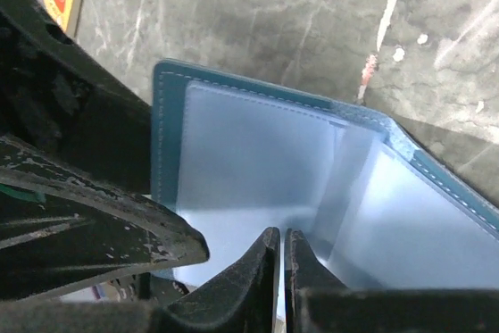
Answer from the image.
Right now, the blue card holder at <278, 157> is 1.3 inches from the gripper tips.
